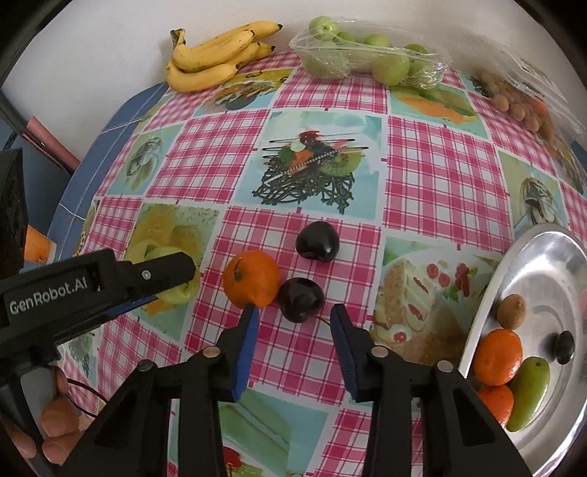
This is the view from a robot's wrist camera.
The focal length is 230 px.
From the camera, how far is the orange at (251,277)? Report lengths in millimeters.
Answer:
About 123 millimeters from the camera.
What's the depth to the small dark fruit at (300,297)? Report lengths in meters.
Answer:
Somewhere near 0.125 meters.
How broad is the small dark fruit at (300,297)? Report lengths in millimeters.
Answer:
Around 26 millimeters, I'd say.
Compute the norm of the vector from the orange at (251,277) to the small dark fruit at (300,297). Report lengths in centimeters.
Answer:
About 2.9 centimeters.
